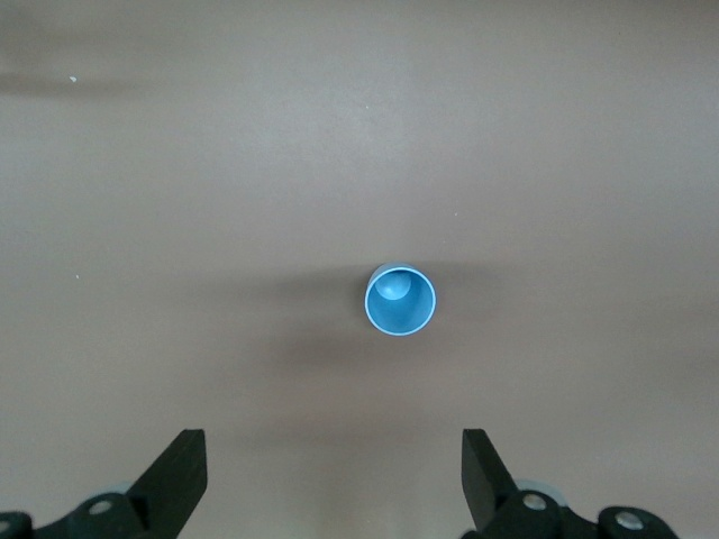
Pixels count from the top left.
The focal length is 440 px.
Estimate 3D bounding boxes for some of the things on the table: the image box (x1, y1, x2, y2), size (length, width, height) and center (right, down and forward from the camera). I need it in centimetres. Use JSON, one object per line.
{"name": "blue plastic cup", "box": [365, 263, 436, 336], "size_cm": [7.9, 7.8, 5.2], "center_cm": [5.0, 3.6, 54.6]}

